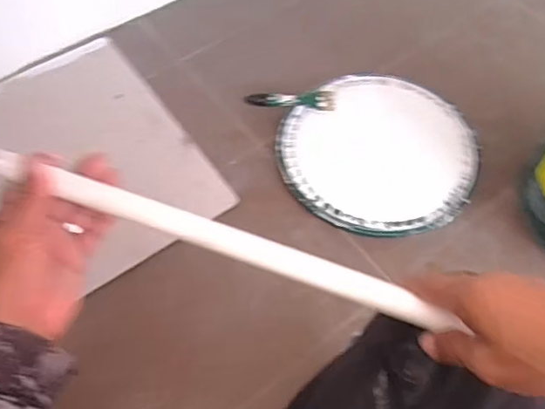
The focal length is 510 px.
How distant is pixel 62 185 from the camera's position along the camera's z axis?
1.246 feet

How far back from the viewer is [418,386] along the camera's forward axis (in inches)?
16.25

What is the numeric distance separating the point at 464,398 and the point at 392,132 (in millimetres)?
510

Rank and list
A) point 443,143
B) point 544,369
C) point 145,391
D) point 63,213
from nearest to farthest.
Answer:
1. point 544,369
2. point 63,213
3. point 145,391
4. point 443,143

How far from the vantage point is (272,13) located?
39.07 inches

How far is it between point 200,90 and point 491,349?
2.367 feet

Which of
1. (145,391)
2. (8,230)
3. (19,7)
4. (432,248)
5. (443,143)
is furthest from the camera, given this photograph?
(19,7)

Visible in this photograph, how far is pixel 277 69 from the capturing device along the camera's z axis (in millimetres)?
983

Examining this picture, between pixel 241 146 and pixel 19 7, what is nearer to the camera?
pixel 241 146

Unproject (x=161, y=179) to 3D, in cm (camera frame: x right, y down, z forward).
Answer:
(-17.3, -4.0, 79.9)

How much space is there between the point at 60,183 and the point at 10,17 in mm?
1279

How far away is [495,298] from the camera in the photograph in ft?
1.042

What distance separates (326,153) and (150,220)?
0.479 metres

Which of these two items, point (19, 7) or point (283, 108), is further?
point (19, 7)

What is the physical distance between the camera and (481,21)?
1045 mm

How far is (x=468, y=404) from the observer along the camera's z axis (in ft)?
1.337

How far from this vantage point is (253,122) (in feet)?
2.825

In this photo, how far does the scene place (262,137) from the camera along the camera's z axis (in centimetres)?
84.4

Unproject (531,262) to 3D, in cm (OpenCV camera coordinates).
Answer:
(36.2, 8.2, 71.0)

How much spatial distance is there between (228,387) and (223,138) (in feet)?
1.302

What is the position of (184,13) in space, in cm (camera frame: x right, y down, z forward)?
(-17.4, -37.8, 100.8)

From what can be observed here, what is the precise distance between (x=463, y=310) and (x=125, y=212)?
249 mm

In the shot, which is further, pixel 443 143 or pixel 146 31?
pixel 146 31
